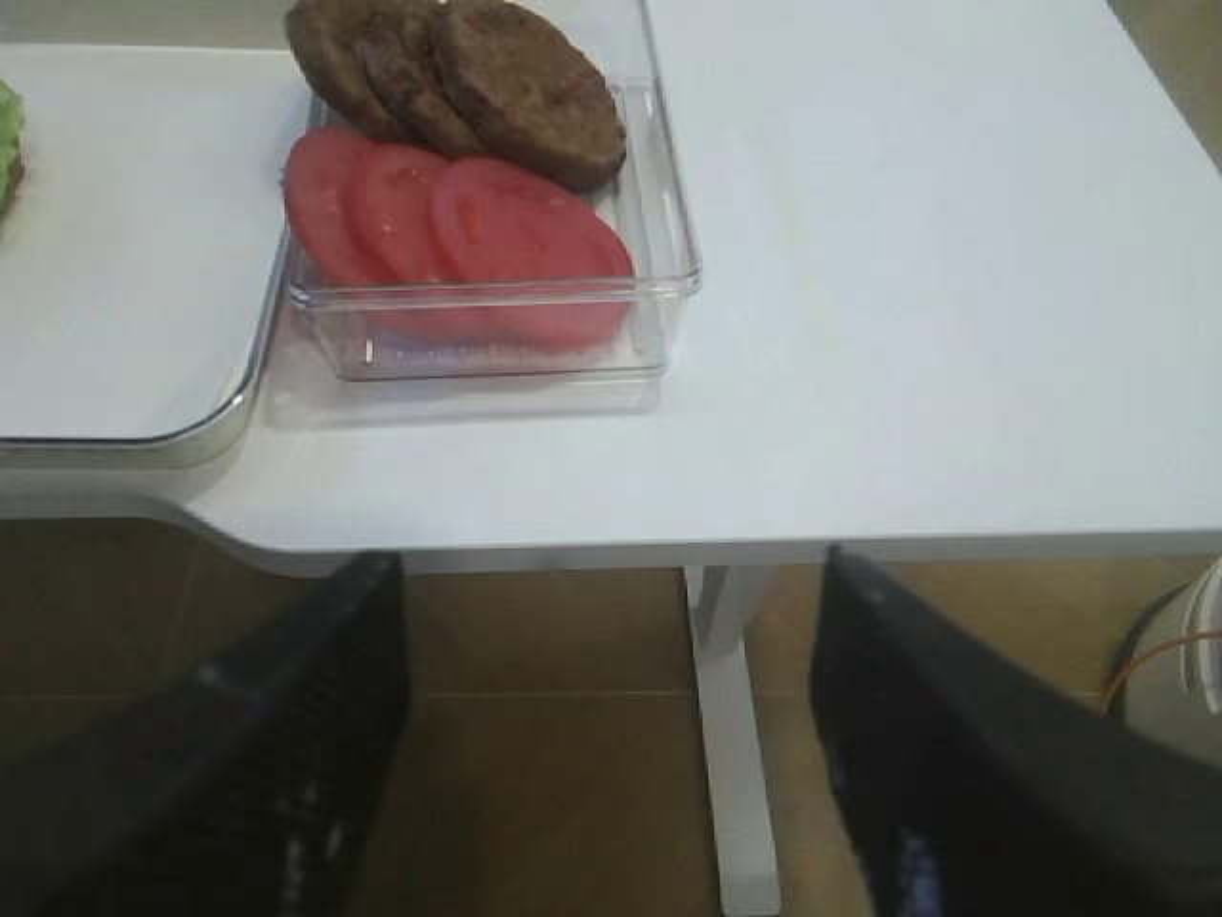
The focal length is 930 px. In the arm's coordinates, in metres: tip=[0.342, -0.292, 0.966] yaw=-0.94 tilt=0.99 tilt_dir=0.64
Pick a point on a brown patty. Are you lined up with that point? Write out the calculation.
Brown patty: at (524, 86)
Where the gripper would land, going straight down: (615, 855)
Gap right in the picture ≈ -0.036 m
Gap up in the picture ≈ 0.275 m
Picture right, in the arm's axes = (cos(yaw), sin(yaw)) = (cos(-0.94), sin(-0.94)) = (0.590, -0.808)
Picture up, in the arm's axes = (-sin(yaw), cos(yaw)) = (0.808, 0.590)
Move = gap right × picture right + gap up × picture up = -0.036 × (0.590, -0.808) + 0.275 × (0.808, 0.590) = (0.201, 0.191) m
New position = tip + move = (0.342, -0.292) + (0.201, 0.191) = (0.543, -0.101) m
Distance to move = √(0.201² + 0.191²) = 0.277 m
Lined up (within 0.02 m)? 0.277 ≥ 0.02, so no
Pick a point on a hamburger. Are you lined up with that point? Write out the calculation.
Hamburger: at (10, 104)
Where the gripper would land, going straight down: (615, 855)
Gap right in the picture ≈ -0.238 m
Gap up in the picture ≈ 0.268 m
Picture right, in the arm's axes = (cos(yaw), sin(yaw)) = (cos(-0.94), sin(-0.94)) = (0.590, -0.808)
Picture up, in the arm's axes = (-sin(yaw), cos(yaw)) = (0.808, 0.590)
Move = gap right × picture right + gap up × picture up = -0.238 × (0.590, -0.808) + 0.268 × (0.808, 0.590) = (0.076, 0.350) m
New position = tip + move = (0.342, -0.292) + (0.076, 0.350) = (0.418, 0.058) m
Distance to move = √(0.076² + 0.350²) = 0.358 m
Lined up (within 0.02 m)? 0.358 ≥ 0.02, so no
